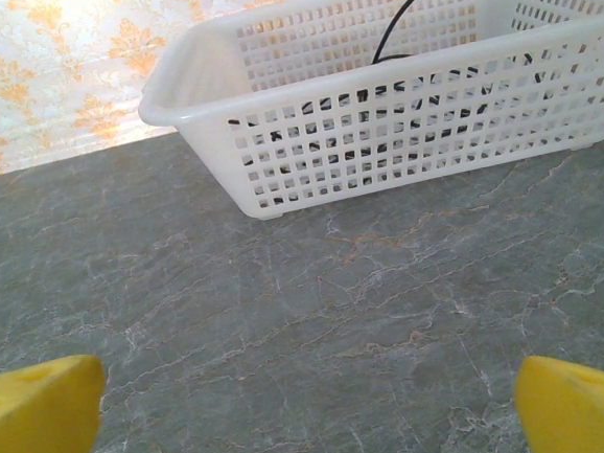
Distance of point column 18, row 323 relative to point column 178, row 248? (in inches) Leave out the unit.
4.5
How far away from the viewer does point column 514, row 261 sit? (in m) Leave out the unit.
0.228
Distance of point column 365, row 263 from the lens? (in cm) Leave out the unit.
25.1
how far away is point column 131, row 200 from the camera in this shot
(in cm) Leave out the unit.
37.4
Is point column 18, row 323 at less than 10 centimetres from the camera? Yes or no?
no
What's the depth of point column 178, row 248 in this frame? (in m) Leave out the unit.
0.302
